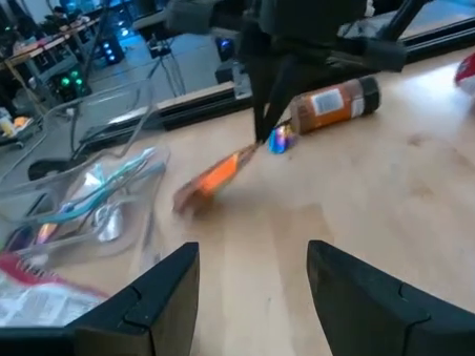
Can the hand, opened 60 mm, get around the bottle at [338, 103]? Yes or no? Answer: Yes
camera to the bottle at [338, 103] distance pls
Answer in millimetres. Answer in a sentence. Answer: Seen from the camera, the bottle at [338, 103] lies at a depth of 407 mm.
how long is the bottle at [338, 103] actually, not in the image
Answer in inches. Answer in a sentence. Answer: In the real world, the longest dimension of the bottle at [338, 103] is about 4.1 in.
